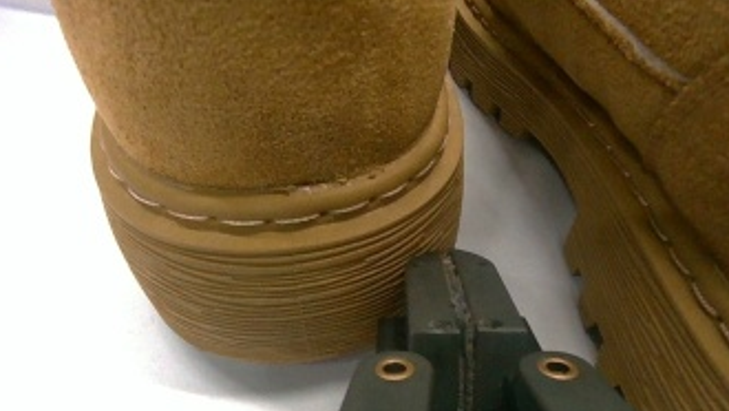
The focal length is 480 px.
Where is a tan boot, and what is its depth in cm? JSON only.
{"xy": [279, 124], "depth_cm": 7.7}
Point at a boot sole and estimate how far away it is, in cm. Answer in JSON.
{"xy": [694, 361], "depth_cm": 8.8}
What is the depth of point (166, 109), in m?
0.075
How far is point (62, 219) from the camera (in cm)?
14.7
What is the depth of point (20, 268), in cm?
13.6
